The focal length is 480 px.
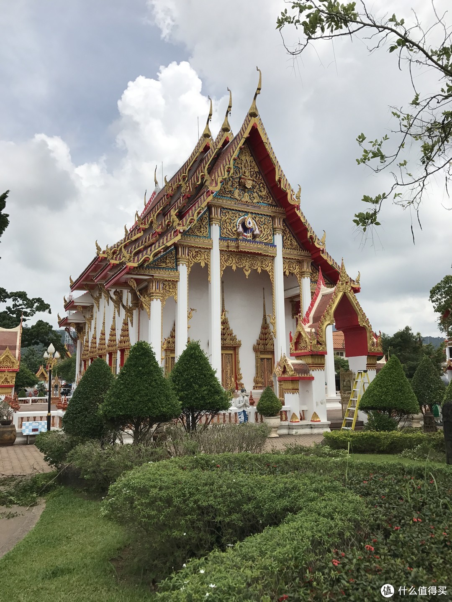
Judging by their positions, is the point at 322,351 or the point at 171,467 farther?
the point at 322,351

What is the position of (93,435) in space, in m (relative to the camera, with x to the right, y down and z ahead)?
(-2.13, 2.16, 7.72)

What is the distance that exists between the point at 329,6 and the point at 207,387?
6.63m

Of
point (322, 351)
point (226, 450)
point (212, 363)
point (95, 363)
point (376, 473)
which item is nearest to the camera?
point (376, 473)

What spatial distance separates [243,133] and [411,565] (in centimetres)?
1538

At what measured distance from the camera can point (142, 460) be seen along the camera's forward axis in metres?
6.25

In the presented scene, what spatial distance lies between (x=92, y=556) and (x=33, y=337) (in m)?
27.4

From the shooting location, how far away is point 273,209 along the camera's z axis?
1712cm

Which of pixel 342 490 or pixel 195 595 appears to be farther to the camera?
pixel 342 490

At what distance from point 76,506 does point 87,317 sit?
17676 mm

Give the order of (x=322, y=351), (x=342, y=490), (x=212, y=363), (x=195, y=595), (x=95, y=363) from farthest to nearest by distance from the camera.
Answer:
(x=212, y=363) → (x=322, y=351) → (x=95, y=363) → (x=342, y=490) → (x=195, y=595)

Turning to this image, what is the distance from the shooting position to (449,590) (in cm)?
231

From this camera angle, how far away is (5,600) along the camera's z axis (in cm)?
362

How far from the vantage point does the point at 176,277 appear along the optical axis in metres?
15.1

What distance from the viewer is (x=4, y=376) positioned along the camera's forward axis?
14531 millimetres

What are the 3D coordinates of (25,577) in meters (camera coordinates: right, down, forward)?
(-1.66, 2.30, 3.99)

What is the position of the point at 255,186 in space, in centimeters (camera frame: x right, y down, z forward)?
(104, -406, 1700)

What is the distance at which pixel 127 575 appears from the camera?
157 inches

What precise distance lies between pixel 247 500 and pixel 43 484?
4.63 metres

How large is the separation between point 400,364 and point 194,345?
451 centimetres

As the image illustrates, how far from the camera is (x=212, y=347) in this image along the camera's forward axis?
1544 centimetres

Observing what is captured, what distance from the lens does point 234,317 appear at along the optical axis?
1788 centimetres

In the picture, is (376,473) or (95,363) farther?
(95,363)
